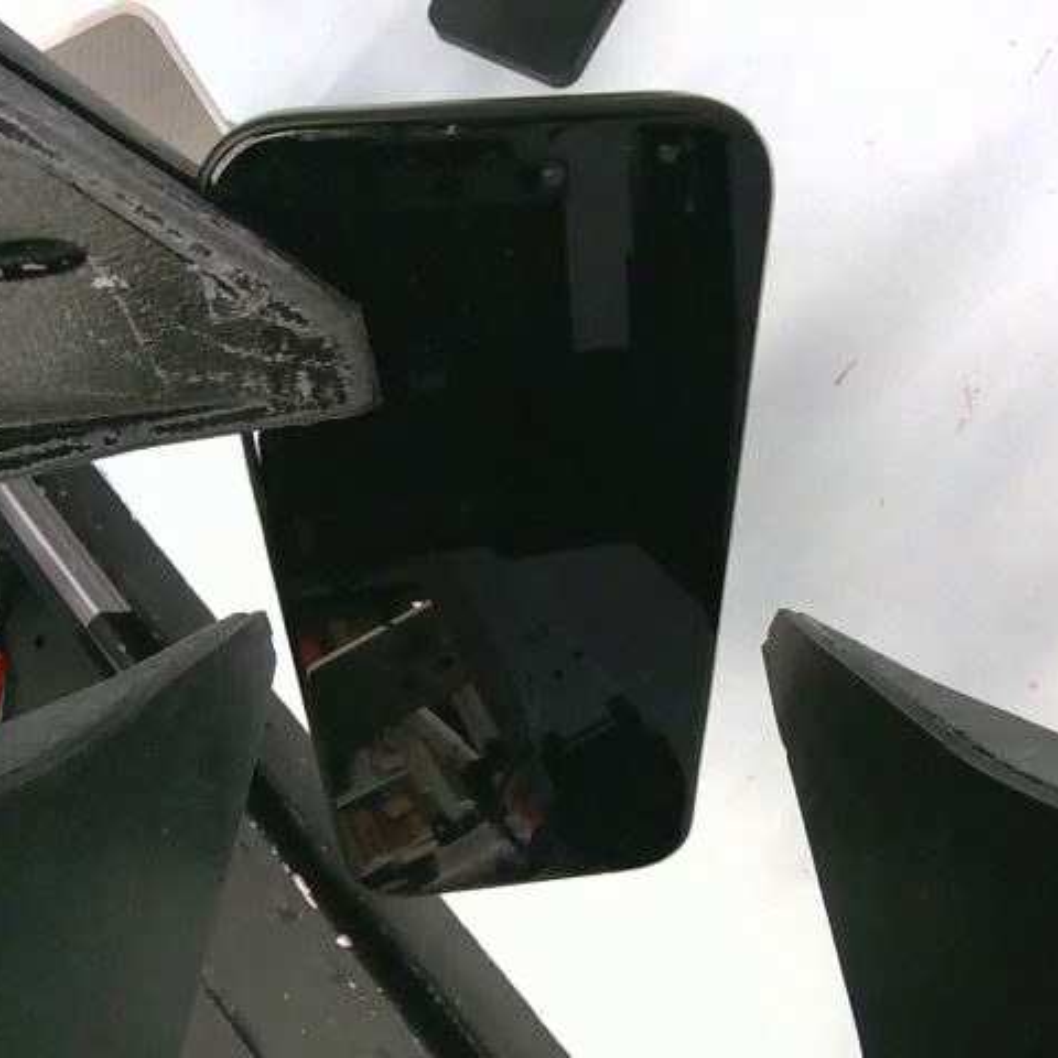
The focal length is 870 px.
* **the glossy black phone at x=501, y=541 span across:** 70 mm.
